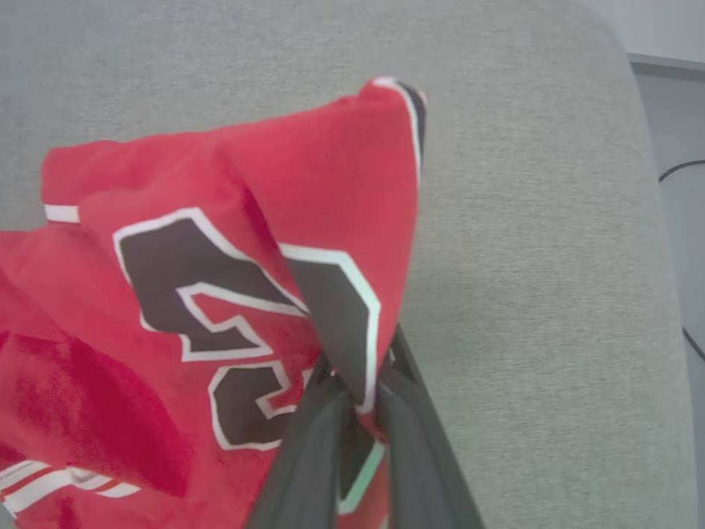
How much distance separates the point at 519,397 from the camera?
199mm

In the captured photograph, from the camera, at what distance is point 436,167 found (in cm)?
23.0

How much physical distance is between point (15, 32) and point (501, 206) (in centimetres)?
34.8

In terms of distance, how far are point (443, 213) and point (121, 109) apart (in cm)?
21.3

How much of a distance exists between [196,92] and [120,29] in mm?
78

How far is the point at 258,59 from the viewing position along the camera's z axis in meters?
0.24

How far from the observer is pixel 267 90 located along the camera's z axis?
23.7 centimetres

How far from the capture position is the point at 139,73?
0.23 metres

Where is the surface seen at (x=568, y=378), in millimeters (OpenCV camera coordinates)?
(120, 64, 198)

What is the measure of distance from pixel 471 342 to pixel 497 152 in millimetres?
123

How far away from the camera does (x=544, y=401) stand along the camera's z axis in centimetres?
19.7

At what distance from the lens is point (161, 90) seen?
23.0cm

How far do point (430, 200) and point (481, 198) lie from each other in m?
0.03

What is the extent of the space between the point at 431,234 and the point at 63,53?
0.888ft

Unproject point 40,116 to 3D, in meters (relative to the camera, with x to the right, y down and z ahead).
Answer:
(-0.194, -0.092, 0.218)

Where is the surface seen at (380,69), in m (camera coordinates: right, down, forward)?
(0.020, -0.135, 0.248)

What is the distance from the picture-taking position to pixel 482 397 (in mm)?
200

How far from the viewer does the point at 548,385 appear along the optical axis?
0.20 meters
